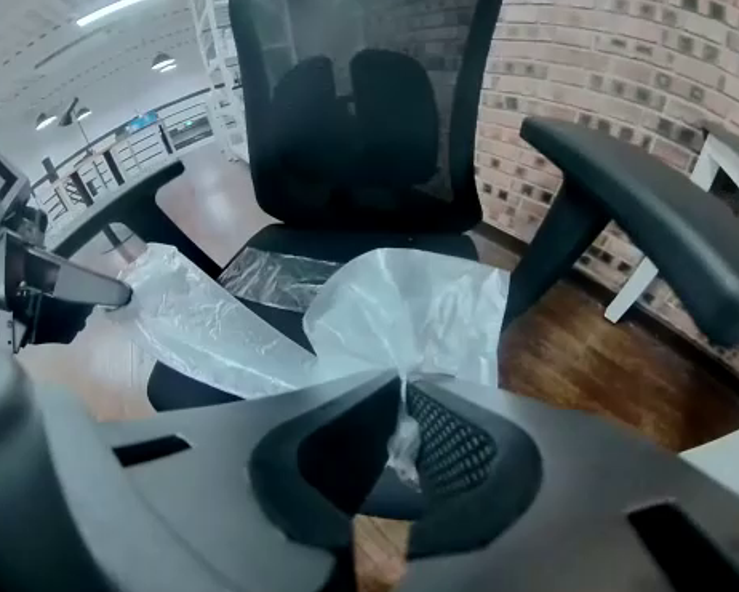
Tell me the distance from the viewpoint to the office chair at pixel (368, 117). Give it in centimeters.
Approximately 32.4 cm
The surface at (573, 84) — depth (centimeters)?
Approximately 36.4 cm
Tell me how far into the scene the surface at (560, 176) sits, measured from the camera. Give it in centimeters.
Approximately 58.4 cm
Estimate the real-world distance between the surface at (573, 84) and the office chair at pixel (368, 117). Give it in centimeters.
Approximately 65.7 cm
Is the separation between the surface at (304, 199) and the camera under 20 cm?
No
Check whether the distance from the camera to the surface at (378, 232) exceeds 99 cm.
No
